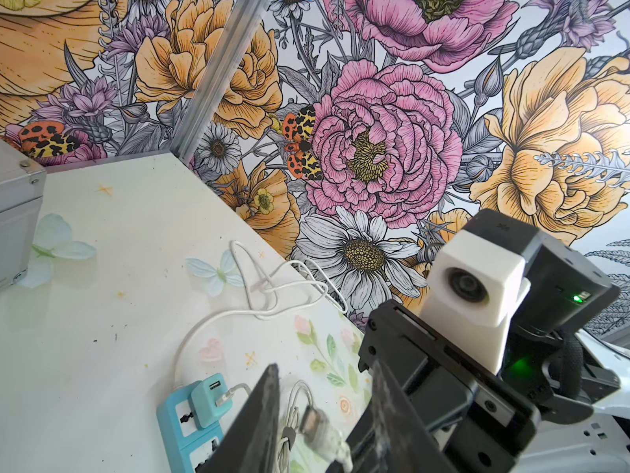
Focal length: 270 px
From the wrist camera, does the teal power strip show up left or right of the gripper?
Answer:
left
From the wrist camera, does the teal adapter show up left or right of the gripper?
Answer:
left
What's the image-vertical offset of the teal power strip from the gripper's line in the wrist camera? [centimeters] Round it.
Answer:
down 24 centimeters
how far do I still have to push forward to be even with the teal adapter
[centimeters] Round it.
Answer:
about 12 centimeters
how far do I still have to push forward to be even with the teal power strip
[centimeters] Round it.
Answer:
about 11 centimeters
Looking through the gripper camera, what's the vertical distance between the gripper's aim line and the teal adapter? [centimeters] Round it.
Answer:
down 20 centimeters
